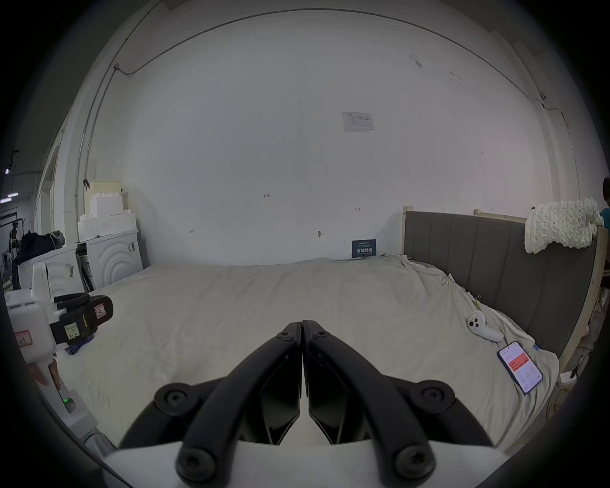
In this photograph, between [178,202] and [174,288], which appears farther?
[178,202]

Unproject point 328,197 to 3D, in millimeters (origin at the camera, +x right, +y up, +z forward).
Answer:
(153, 315, 1170)

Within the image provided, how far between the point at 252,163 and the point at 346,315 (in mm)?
1106

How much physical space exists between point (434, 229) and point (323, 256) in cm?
72.7

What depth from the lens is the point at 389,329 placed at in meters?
0.437

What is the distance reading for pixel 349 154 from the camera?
1108 mm

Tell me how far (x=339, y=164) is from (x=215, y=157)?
897 millimetres

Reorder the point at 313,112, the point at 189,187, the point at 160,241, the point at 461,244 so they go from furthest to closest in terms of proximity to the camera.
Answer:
the point at 160,241, the point at 189,187, the point at 313,112, the point at 461,244

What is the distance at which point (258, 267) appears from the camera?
110.2 cm

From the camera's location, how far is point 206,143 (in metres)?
1.100

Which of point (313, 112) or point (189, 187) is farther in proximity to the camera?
point (189, 187)

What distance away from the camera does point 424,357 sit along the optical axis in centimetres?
31.0

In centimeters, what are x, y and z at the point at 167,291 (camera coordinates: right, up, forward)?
(-70.7, -24.0, 73.5)

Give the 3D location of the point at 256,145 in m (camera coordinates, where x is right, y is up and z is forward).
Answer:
(-0.342, 0.687, 1.108)

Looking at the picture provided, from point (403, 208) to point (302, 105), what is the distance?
1.034 metres

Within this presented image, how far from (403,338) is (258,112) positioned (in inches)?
58.88

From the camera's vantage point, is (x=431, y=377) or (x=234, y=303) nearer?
(x=431, y=377)

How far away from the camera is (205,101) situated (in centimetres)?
101.7

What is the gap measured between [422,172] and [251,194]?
1.259 metres

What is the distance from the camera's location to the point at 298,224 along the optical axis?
1209mm

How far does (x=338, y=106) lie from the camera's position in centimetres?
103.3

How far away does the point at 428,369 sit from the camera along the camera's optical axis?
27.3 centimetres

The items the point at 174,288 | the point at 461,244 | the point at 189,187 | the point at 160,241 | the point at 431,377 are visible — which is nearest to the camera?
the point at 431,377
